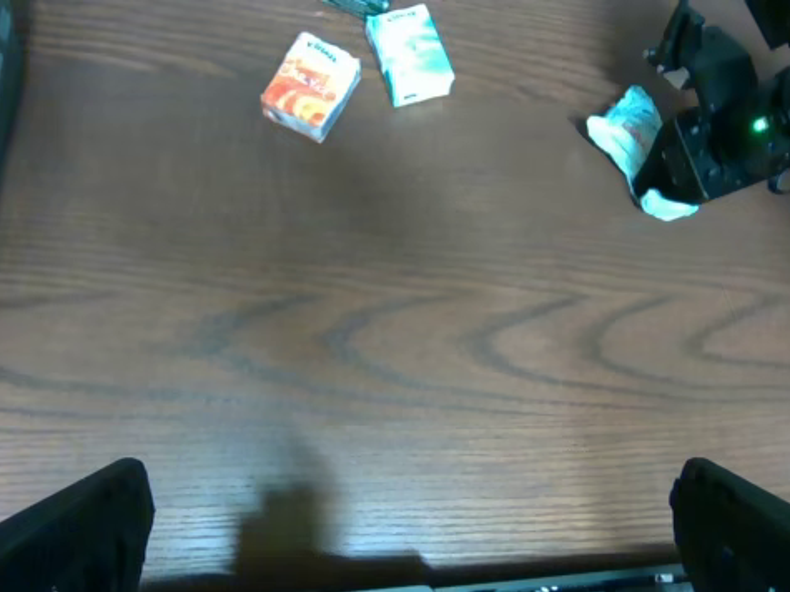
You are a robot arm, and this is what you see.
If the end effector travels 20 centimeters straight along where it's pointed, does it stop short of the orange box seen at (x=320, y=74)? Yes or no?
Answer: Yes.
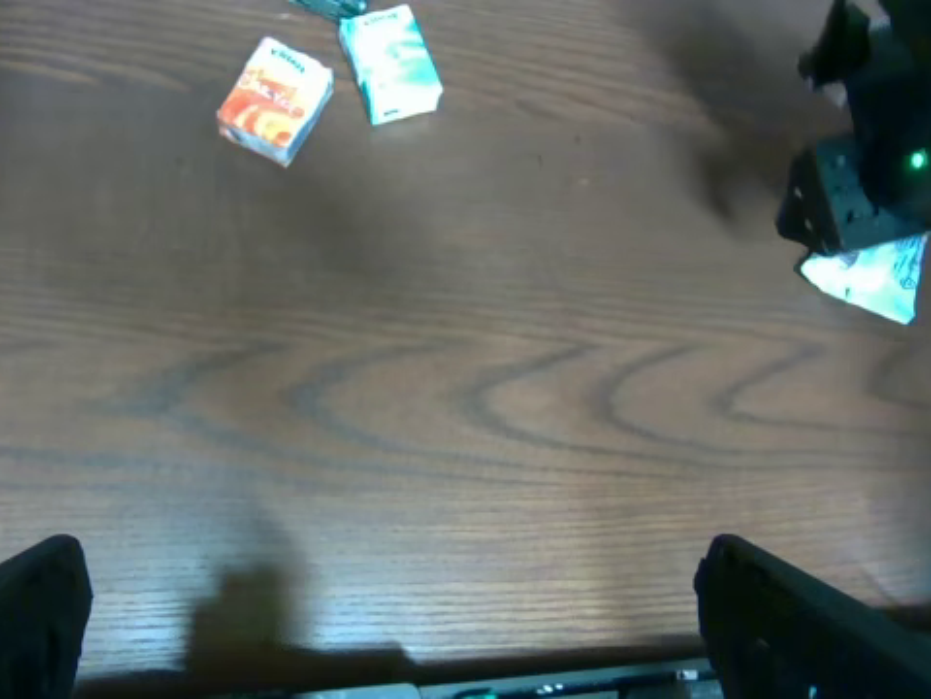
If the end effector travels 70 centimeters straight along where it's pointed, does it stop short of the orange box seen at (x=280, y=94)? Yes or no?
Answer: No.
